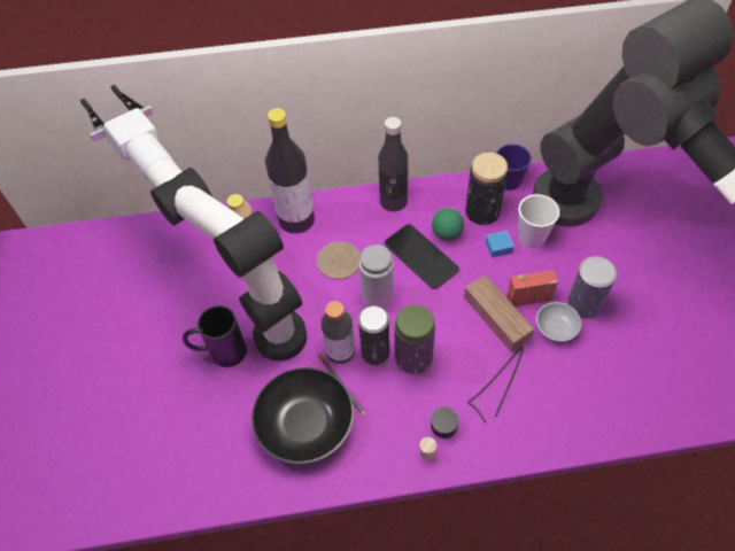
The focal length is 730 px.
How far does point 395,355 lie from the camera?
1.326 m

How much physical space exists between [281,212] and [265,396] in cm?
38.0

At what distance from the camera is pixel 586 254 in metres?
1.469

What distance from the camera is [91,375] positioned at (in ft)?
4.472

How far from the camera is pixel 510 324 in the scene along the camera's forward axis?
1342 mm

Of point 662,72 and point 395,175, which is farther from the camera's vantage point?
point 395,175

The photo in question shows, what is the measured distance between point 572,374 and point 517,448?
0.179 metres

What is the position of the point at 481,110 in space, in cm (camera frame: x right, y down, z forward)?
(29.2, -42.1, 186.5)

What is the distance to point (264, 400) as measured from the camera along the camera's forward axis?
4.246 ft

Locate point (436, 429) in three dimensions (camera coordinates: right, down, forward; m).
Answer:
(0.119, 0.264, 1.251)

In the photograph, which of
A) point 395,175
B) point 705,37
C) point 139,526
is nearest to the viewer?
point 705,37

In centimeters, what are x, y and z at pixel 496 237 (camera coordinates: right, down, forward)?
(26.0, -7.7, 147.0)

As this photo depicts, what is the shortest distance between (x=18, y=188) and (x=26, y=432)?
2.614 feet

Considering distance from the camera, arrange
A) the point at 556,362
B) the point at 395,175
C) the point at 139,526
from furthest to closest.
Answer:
the point at 395,175, the point at 556,362, the point at 139,526

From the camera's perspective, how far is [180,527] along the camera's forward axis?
1.208m

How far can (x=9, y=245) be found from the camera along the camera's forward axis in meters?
1.531

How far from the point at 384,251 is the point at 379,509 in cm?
85.0

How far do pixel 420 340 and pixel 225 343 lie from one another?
0.341m

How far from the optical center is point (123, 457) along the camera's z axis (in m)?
1.277

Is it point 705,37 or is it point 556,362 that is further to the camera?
point 556,362

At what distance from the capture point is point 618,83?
117.8cm

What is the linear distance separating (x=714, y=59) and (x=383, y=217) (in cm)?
70.1
